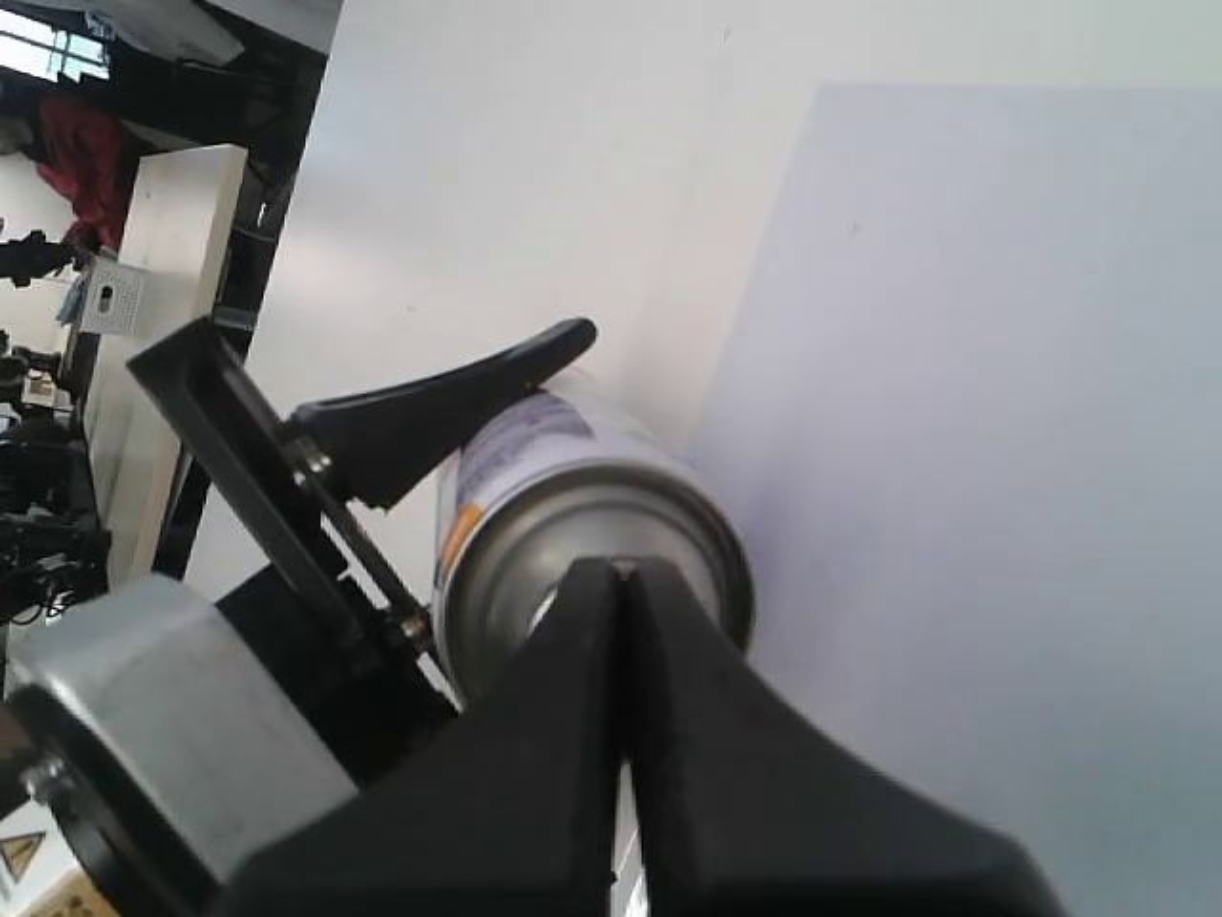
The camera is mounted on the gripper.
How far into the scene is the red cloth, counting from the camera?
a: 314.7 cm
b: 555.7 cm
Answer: a
